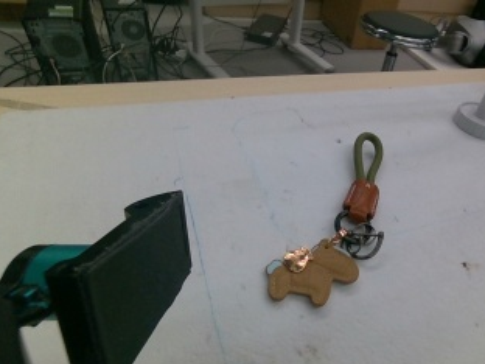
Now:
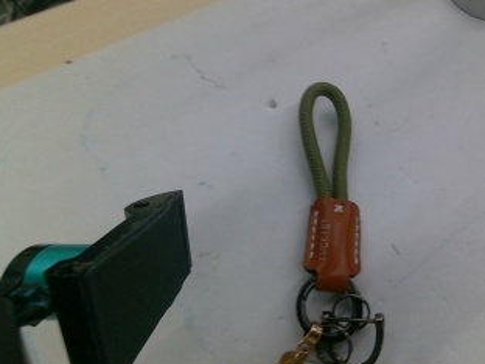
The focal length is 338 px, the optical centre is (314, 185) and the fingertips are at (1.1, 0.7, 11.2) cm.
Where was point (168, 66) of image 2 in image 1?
[284, 112]
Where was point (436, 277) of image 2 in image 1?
[417, 237]
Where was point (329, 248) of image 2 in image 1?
[359, 199]
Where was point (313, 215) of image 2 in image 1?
[352, 186]
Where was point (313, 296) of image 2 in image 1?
[345, 219]
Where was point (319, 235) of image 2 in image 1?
[354, 193]
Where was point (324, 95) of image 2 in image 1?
[369, 140]
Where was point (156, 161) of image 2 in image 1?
[269, 148]
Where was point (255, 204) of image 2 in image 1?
[320, 178]
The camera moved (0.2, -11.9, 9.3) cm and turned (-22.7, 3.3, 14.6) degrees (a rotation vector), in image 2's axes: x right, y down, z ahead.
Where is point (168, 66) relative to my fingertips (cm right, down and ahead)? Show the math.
In image 1: (284, 112)
Lens distortion: small
With the camera's turn undone = (284, 112) rotated by (22.7, -3.3, -14.6) degrees = (217, -35)
Shift in y = -35 - 66 = -101 px
Pixels from centre = -35 - 185 = -220 px
Depth = (focal length * move down - pixels from centre * move ahead) / shift = (338 * (-11.9) - (-220) * 9.3) / (-101) = (-4022.2 - (-2046)) / (-101) = -1976.2 / (-101) = 19.6 cm
Right of the camera = (x - centre x) * depth / focal length = (168 - 314) * 19.6 / 338 = -8.5 cm
Down from the camera = (y - centre y) * depth / focal length = (66 - 185) * 19.6 / 338 = -6.9 cm
Offset = (right, down, depth) - fingertips = (-8.5, -6.9, 19.6) - (1.1, 0.7, 11.2) = (-9.6, -7.6, 8.4) cm
If I closed now, would that point be between the fingertips? no
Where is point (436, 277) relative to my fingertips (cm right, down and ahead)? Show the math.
In image 1: (417, 237)
Lens distortion: small
With the camera's turn undone = (417, 237) rotated by (22.7, -3.3, -14.6) degrees = (392, 77)
Shift in y = 77 - 277 = -200 px
Pixels from centre = 77 - 185 = -108 px
Depth = (focal length * move down - pixels from centre * move ahead) / shift = (338 * (-11.9) - (-108) * 9.3) / (-200) = (-4022.2 - (-1004.4)) / (-200) = -3017.8 / (-200) = 15.1 cm
Right of the camera = (x - centre x) * depth / focal length = (436 - 314) * 15.1 / 338 = 5.5 cm
Down from the camera = (y - centre y) * depth / focal length = (277 - 185) * 15.1 / 338 = 4.1 cm
Offset = (right, down, depth) - fingertips = (5.5, 4.1, 15.1) - (1.1, 0.7, 11.2) = (4.4, 3.4, 3.9) cm
If I closed now, would that point be between the fingertips? no
